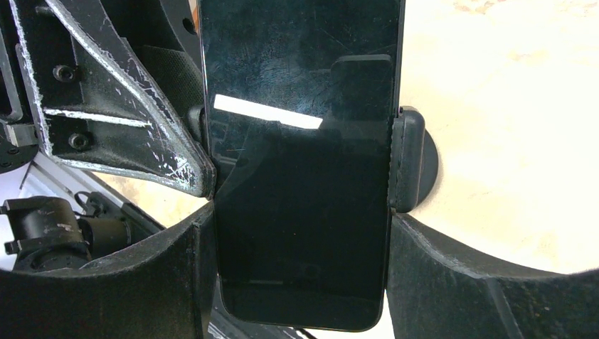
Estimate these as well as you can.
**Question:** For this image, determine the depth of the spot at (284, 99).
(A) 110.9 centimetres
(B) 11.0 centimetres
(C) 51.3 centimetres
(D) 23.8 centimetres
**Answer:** B

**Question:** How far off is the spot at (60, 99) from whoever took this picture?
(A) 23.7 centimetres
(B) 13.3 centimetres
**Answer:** B

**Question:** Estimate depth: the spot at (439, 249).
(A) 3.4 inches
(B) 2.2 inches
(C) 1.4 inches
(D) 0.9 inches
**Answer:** A

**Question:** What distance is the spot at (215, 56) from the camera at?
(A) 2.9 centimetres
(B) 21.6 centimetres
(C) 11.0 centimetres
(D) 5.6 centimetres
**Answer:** C

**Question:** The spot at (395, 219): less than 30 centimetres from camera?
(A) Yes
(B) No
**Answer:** A

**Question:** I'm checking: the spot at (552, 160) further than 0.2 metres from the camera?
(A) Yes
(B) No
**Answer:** A

